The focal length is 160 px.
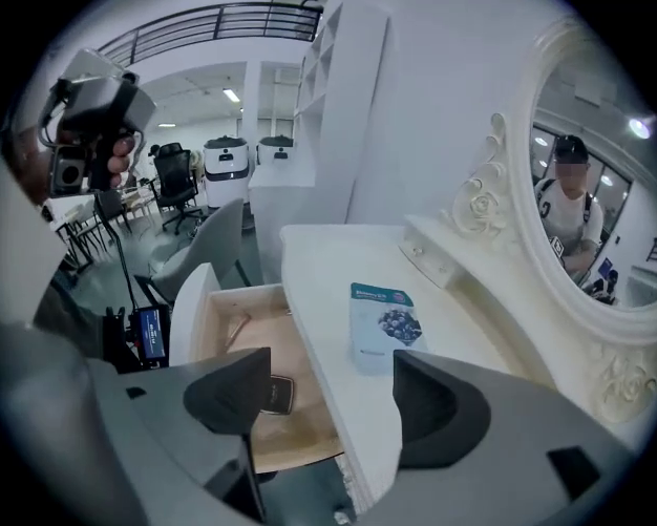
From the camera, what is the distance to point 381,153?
662mm

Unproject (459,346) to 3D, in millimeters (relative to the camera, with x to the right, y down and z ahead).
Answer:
(223, 140, 202)

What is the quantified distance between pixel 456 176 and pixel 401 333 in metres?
0.467

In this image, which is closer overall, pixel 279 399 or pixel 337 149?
pixel 279 399

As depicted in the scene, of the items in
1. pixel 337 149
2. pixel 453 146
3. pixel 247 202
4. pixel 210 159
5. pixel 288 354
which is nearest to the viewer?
pixel 288 354

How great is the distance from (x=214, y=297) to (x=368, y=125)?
1.031 meters

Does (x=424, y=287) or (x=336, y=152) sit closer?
(x=424, y=287)

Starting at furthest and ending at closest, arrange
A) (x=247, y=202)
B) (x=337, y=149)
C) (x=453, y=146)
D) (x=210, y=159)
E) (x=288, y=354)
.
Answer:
(x=247, y=202) → (x=210, y=159) → (x=337, y=149) → (x=453, y=146) → (x=288, y=354)

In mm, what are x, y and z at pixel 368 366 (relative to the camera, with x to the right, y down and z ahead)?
(50, 129, 171)

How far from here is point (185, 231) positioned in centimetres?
160.4

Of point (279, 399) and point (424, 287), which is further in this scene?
point (424, 287)

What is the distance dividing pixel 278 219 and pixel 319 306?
0.823m

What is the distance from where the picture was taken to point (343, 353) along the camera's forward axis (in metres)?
0.183

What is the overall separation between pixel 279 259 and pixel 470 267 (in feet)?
3.505

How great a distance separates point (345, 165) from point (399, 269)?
2.497 ft

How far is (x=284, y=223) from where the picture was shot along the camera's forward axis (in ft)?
3.150

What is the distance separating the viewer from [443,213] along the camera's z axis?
38.1 cm

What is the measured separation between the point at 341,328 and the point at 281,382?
0.523 ft

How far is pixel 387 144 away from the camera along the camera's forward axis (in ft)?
2.000

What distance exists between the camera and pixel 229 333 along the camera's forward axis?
11.66 inches

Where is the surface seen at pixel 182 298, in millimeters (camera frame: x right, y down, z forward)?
(-276, 64, 231)

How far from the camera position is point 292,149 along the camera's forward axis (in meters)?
1.727

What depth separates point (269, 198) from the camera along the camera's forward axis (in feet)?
2.740
